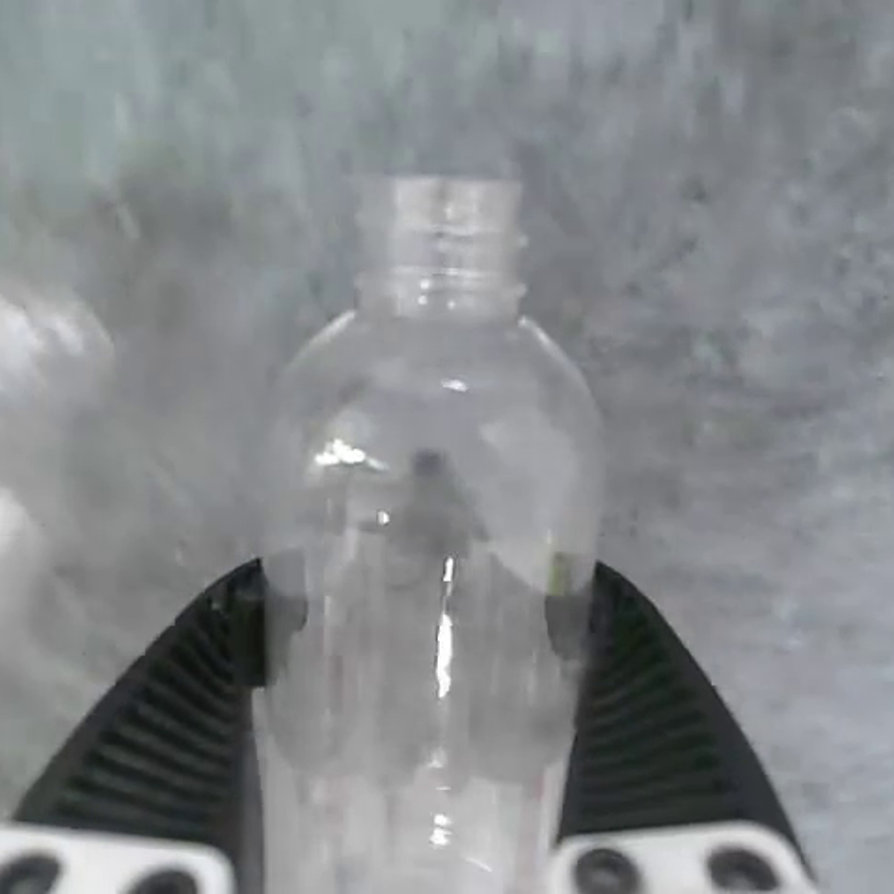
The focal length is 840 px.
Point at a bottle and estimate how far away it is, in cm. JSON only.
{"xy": [436, 464], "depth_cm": 11.3}
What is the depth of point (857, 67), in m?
0.11
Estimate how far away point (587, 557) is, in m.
0.12
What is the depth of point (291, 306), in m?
0.12
